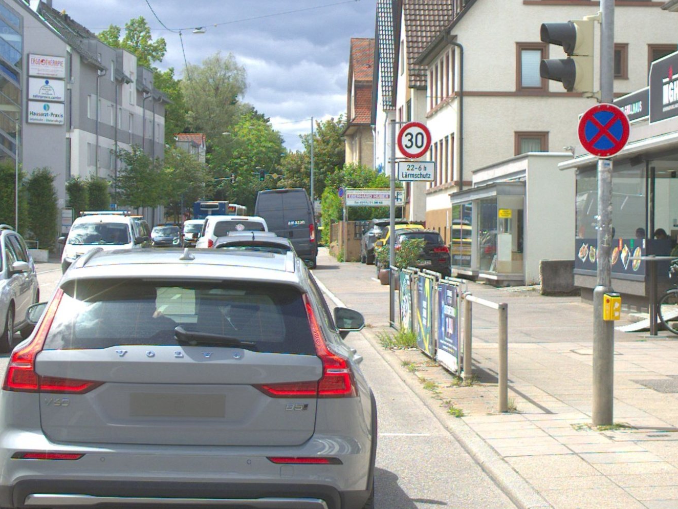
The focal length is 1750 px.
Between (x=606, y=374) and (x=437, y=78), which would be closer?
(x=606, y=374)

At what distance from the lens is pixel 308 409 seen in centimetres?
755

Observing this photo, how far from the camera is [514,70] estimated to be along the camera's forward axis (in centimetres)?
5673

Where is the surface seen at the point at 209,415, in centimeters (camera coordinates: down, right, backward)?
(69, -56, -758)

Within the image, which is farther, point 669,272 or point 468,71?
point 468,71

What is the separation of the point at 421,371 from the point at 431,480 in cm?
797

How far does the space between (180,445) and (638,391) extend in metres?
9.79

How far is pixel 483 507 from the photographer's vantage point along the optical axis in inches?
412

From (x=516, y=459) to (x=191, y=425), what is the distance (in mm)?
5084

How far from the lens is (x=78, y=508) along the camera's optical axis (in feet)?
24.2

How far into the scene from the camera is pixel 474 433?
44.8ft

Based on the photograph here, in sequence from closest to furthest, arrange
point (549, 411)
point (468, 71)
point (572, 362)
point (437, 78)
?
1. point (549, 411)
2. point (572, 362)
3. point (468, 71)
4. point (437, 78)

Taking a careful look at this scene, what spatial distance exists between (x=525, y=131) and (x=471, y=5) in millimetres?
7575

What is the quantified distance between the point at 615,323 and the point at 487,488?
1722 centimetres

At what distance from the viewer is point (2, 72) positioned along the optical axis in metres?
79.0

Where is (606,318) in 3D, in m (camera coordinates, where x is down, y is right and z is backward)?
(1.05, 4.43, -29.31)

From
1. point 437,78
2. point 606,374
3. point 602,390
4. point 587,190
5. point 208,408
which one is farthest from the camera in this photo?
point 437,78

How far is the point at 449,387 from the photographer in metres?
17.2

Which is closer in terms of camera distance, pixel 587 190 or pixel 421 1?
pixel 587 190

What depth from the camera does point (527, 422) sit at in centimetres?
1418

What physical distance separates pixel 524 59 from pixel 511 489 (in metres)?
46.6

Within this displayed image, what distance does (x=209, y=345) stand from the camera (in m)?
9.15

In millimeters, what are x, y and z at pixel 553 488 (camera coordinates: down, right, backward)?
(1432, 1325, -10876)
